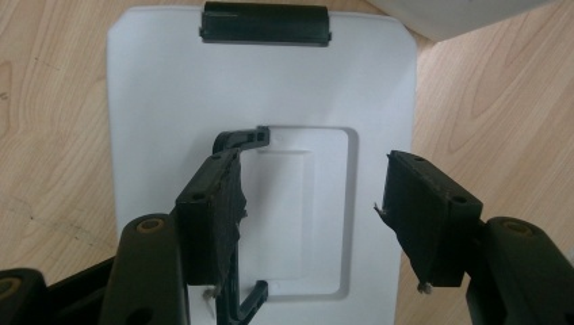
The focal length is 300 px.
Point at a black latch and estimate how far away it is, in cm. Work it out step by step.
Location: (236, 23)
Opposite edges: (202, 21), (328, 26)
Apparent span = √((328 − 202)² + (26 − 21)²) = 126 px
Physical span ≈ 6.8 cm
Depth = focal length × physical span ÷ apparent span = 300 × 6.8 ÷ 126 = 16.2 cm
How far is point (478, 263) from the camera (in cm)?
7.2
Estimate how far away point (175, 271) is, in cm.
5.8
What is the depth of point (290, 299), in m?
0.192
